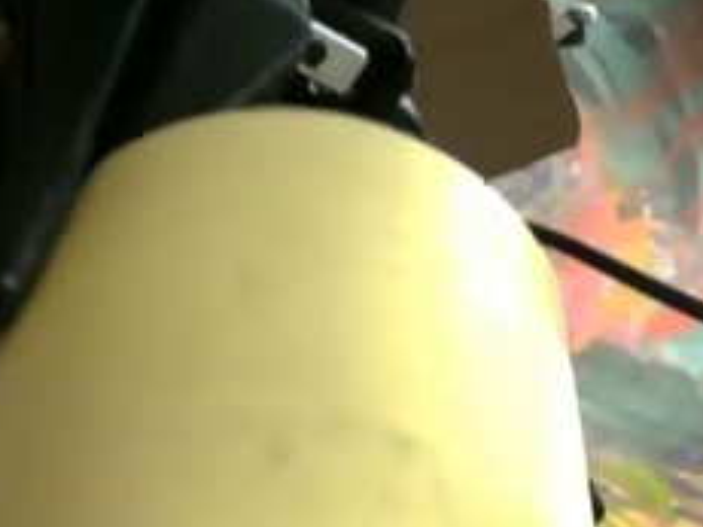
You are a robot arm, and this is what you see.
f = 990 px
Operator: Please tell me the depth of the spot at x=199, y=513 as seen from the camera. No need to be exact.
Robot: 8 centimeters
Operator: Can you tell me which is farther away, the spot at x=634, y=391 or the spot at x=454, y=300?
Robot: The spot at x=634, y=391
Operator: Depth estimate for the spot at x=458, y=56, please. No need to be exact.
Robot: 88 centimeters
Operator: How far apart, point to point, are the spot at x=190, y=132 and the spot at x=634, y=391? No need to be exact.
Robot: 344 centimeters
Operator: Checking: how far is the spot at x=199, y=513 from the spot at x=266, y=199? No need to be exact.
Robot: 4 centimeters
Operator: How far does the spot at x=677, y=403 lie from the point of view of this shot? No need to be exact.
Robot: 342 centimeters
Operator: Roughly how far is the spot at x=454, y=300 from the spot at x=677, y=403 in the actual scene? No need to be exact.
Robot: 350 centimeters
